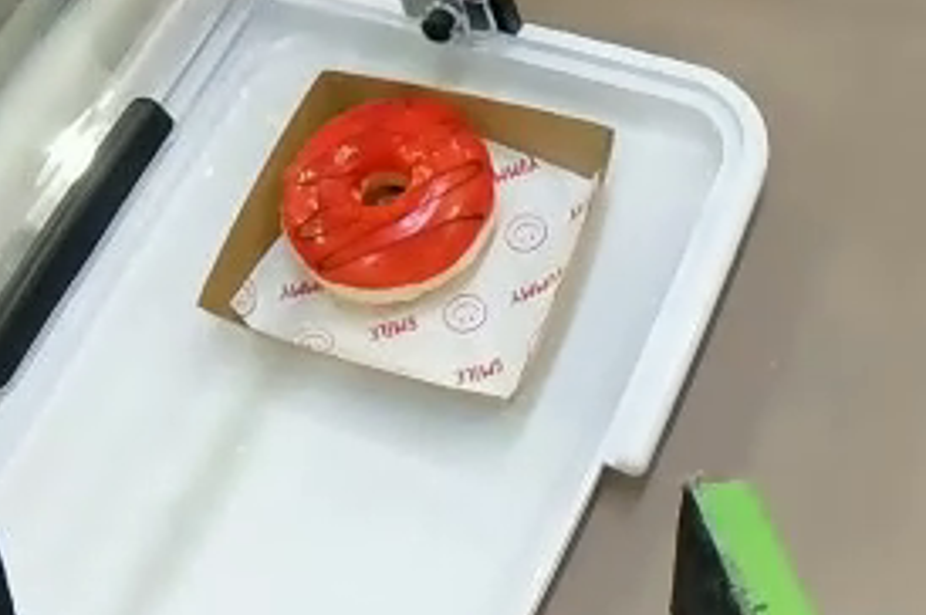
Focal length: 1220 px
Question: Does a 8 in opening suffice to grasp the red donut located at (390, 194) across its width?
Answer: yep

Question: distance camera the red donut located at (390, 194)
Answer in inches. Reply in plain English.
Answer: Maybe 20.4 in.

